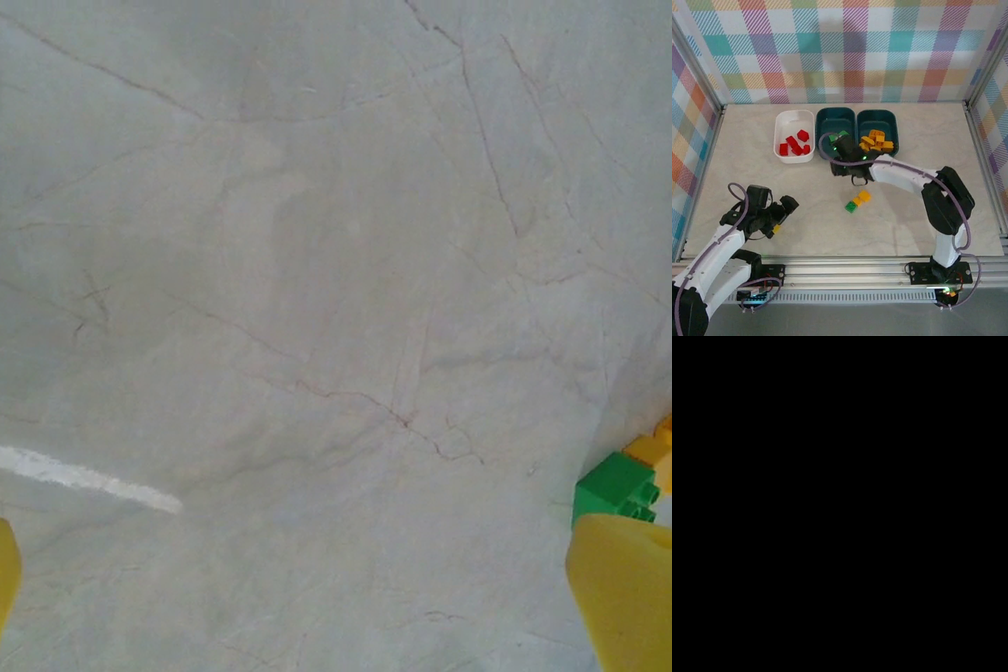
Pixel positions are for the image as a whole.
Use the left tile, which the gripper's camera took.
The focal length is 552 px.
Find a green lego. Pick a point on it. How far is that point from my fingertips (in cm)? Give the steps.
Where the fingertips would meet: at (291, 545), depth ~ 9.3 cm
Green lego: at (615, 487), depth ~ 24.6 cm
Ahead = object depth - fingertip depth = 24.6 - 9.3 = 15.3 cm
Right of the fingertips ~ 14.7 cm
Down from the fingertips ~ 3.3 cm
Straight-line distance = sqrt(ahead**2 + right**2 + down**2) = sqrt(15.3**2 + 14.7**2 + 3.3**2) = 21.5 cm
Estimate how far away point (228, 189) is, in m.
0.11
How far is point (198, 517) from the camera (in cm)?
13.4
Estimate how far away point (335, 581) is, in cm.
17.4
